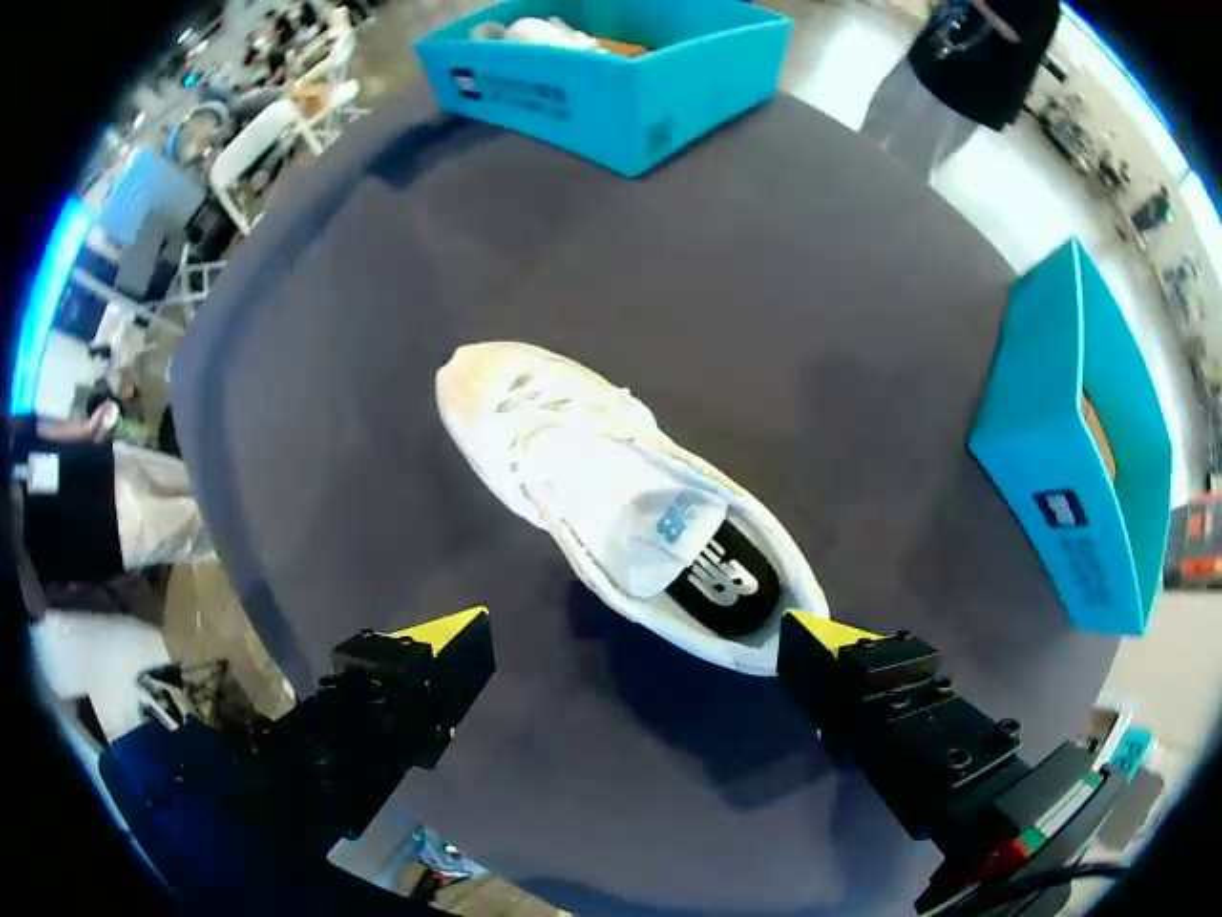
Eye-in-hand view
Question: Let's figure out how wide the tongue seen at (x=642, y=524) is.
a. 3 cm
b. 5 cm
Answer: b

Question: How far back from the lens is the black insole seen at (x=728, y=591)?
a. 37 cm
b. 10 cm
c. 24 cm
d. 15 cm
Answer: c

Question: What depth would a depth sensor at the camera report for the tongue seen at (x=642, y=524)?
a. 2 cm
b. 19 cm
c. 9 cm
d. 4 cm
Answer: b

